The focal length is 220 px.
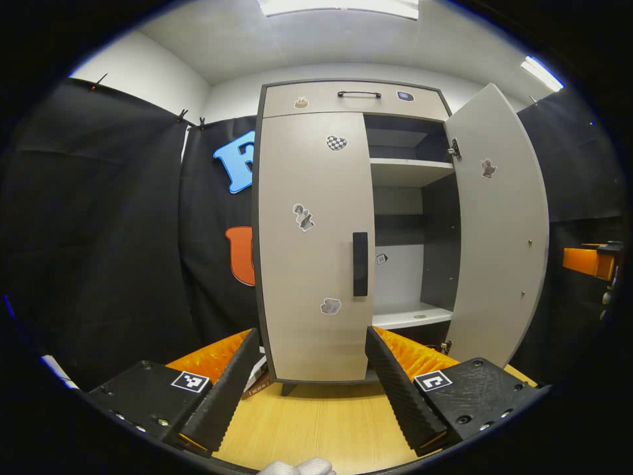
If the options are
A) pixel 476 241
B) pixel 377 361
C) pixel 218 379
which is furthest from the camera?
pixel 476 241

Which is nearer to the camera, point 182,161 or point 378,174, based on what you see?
point 378,174

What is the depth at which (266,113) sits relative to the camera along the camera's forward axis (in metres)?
0.424

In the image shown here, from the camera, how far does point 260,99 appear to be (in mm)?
423

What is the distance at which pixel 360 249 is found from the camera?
405 mm

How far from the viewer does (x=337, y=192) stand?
0.427 m

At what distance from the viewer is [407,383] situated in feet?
0.218

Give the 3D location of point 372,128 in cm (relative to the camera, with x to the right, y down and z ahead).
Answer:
(15.9, -35.6, 51.0)

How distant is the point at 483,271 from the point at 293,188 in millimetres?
460

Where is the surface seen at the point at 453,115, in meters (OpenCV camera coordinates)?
(0.345, -0.354, 0.354)

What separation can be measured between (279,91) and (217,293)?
1.009 metres

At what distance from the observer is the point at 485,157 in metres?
0.286

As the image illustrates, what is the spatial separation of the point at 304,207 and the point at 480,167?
15.61 inches

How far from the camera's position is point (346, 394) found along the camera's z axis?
20.37 inches

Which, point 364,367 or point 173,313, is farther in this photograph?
point 173,313

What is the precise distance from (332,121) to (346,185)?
0.621ft

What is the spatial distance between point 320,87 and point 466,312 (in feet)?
2.456

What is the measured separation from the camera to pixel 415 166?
438mm

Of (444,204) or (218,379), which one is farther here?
(444,204)

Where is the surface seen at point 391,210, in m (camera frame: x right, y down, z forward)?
(0.275, -0.111, 0.720)

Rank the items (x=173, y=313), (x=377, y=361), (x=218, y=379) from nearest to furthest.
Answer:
(x=218, y=379) < (x=377, y=361) < (x=173, y=313)

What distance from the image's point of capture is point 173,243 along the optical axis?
813 mm

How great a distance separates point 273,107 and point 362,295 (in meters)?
0.548
